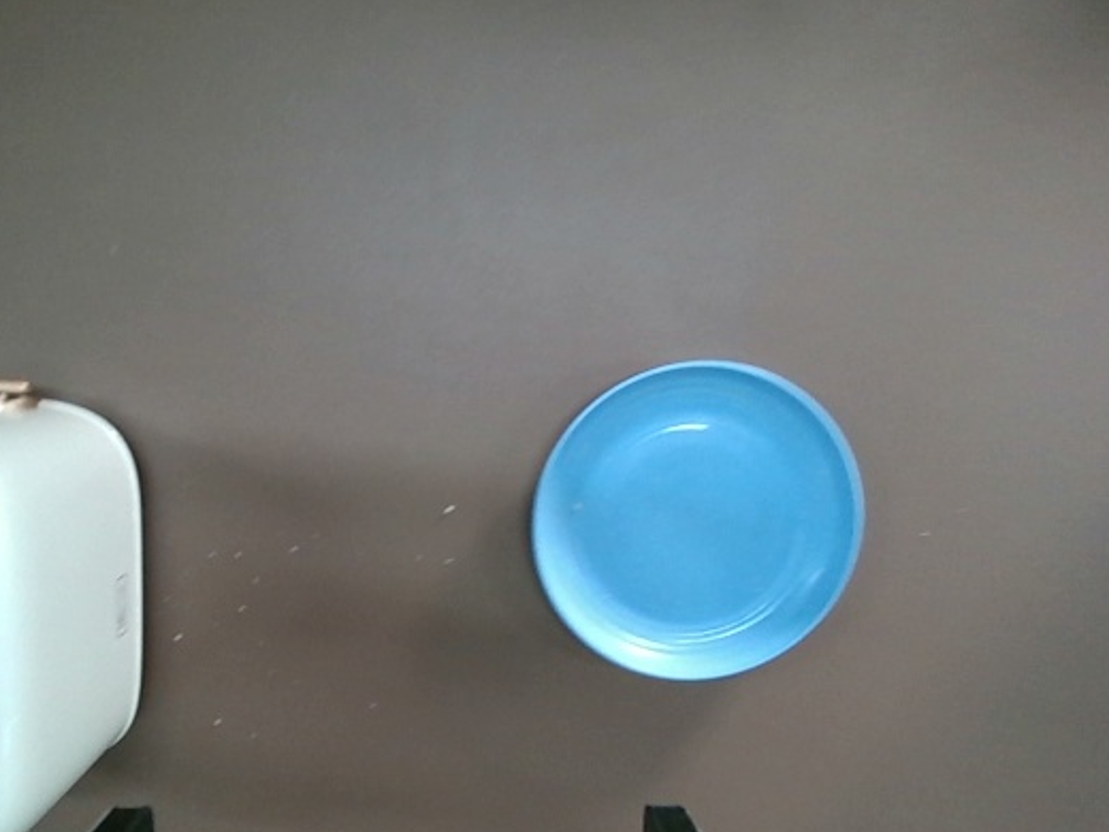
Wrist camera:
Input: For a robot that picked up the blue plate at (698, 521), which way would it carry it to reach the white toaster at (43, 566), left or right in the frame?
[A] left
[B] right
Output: A
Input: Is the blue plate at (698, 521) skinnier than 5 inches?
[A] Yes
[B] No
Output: B
